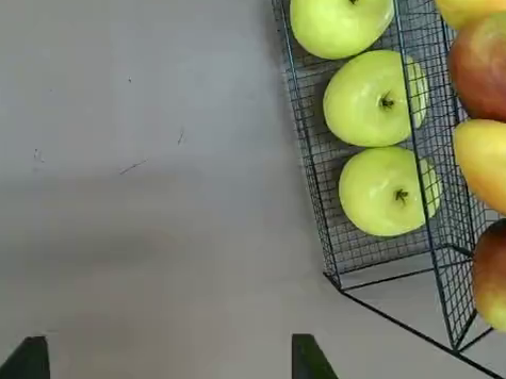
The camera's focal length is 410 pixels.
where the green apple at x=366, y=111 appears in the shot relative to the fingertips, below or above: Above
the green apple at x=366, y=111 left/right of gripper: Right
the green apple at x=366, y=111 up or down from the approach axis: Up
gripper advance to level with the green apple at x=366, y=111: 12.0 inches
